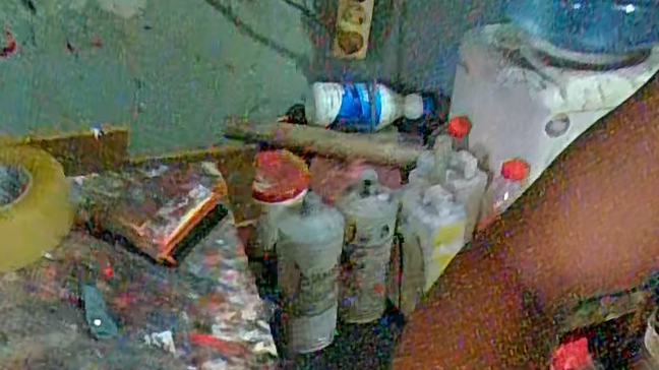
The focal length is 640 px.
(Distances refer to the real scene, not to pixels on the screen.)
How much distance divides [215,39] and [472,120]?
1.328 ft

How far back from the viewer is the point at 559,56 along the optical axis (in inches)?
31.86

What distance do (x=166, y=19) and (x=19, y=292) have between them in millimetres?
461

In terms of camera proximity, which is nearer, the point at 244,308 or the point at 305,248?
the point at 244,308

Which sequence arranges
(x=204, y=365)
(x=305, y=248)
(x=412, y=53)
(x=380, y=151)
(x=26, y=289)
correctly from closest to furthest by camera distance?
(x=204, y=365), (x=26, y=289), (x=305, y=248), (x=380, y=151), (x=412, y=53)

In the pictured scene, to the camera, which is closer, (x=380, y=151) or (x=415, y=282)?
(x=415, y=282)

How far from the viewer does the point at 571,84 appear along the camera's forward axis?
2.690 ft

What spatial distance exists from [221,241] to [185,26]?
0.426m

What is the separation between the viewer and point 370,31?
1.029 meters

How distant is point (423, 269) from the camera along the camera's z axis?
83.2cm

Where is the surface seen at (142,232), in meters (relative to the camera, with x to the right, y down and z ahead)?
(-0.173, 0.044, 0.590)

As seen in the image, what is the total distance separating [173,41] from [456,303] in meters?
0.679

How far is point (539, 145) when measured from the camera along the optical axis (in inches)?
33.41

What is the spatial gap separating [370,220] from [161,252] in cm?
30.1

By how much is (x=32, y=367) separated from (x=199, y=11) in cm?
54.4

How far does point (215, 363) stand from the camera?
1.658 feet

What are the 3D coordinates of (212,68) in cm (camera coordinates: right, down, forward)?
(-18.5, -18.3, 100.5)

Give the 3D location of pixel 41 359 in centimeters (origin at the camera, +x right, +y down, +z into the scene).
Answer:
(-22.6, 13.7, 50.1)

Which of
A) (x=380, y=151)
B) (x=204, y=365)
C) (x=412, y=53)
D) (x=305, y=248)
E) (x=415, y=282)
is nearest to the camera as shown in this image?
(x=204, y=365)

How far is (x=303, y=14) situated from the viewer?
3.089 feet

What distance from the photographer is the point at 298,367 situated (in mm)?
495

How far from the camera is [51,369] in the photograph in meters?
0.493

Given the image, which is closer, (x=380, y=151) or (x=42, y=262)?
(x=42, y=262)
